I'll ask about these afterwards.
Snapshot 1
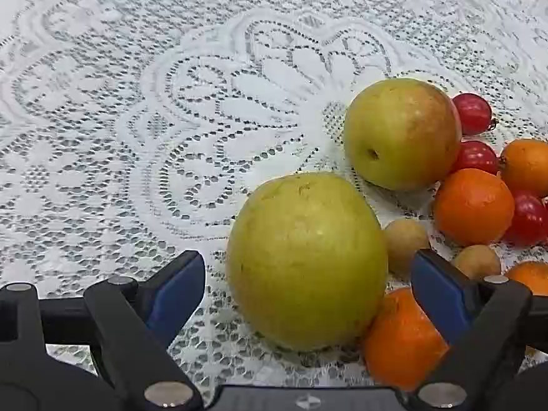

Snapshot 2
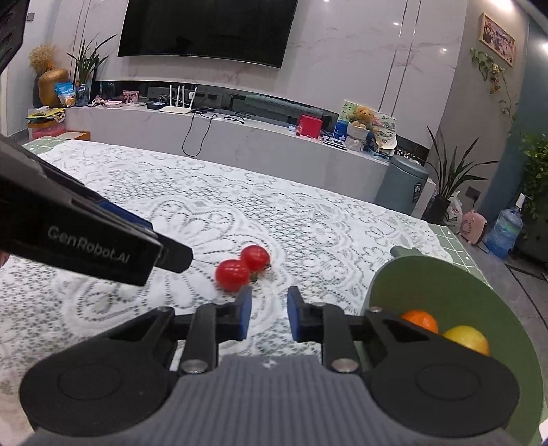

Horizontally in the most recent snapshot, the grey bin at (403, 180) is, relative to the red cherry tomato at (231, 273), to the right.
